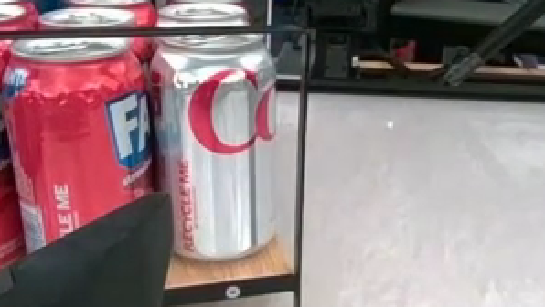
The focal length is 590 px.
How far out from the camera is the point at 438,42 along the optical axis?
3.236 feet

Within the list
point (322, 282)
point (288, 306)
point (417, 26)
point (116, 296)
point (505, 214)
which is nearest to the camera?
point (116, 296)

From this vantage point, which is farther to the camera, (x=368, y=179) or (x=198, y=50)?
(x=368, y=179)

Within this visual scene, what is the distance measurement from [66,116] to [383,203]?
0.293m

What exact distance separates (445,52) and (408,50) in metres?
0.063

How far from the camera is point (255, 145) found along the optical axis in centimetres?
30.6

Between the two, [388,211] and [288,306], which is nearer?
[288,306]

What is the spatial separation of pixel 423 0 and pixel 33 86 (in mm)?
900

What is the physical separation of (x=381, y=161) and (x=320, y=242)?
155 mm

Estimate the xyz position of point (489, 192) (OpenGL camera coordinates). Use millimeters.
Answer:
(189, -34, -506)

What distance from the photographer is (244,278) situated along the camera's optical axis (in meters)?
0.319

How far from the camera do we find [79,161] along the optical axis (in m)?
0.276

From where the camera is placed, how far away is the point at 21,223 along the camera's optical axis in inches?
12.82

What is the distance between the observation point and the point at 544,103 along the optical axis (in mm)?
726

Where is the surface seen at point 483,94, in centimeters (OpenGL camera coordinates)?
(27.0, 7.6, -73.5)

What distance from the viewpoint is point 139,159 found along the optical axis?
0.293 meters

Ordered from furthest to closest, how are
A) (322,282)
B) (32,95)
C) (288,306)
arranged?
1. (322,282)
2. (288,306)
3. (32,95)

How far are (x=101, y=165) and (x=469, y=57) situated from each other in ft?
1.868

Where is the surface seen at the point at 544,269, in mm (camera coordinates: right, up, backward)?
(188, -80, -401)

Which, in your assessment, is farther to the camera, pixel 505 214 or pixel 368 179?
pixel 368 179

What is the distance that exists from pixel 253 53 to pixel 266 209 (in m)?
0.089

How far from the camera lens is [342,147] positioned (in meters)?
0.591

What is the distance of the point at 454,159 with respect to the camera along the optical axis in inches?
22.28
